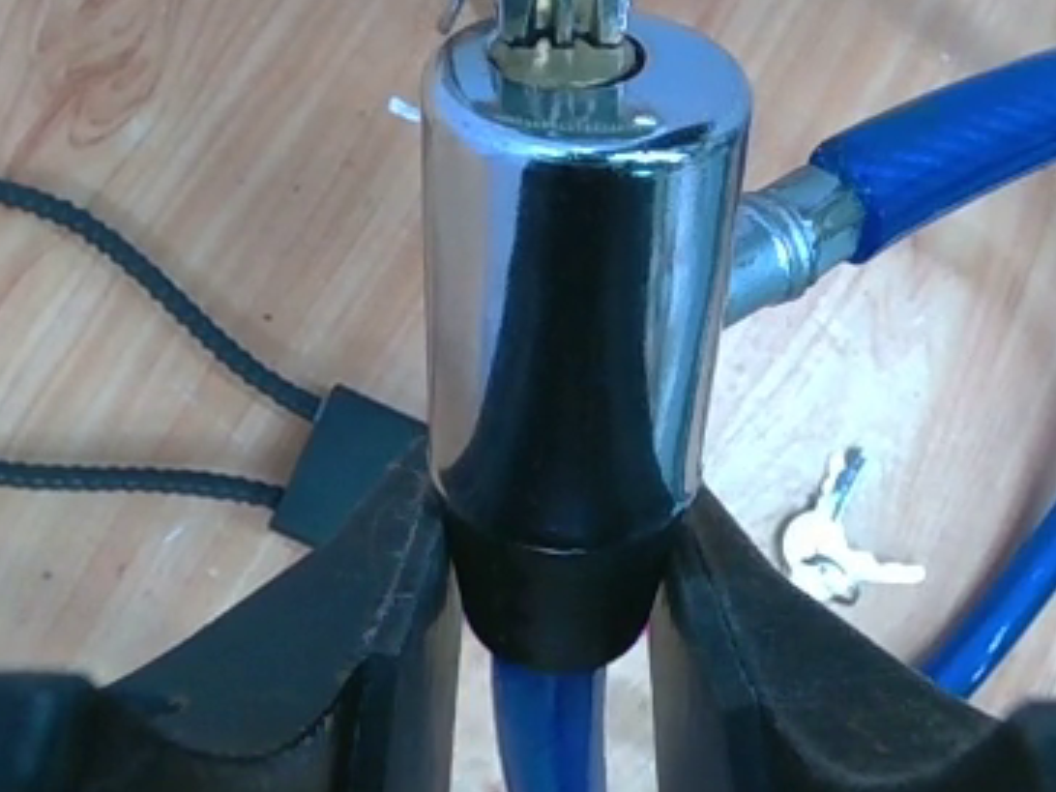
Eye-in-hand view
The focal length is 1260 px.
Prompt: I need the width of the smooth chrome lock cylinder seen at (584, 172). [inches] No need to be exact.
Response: 1

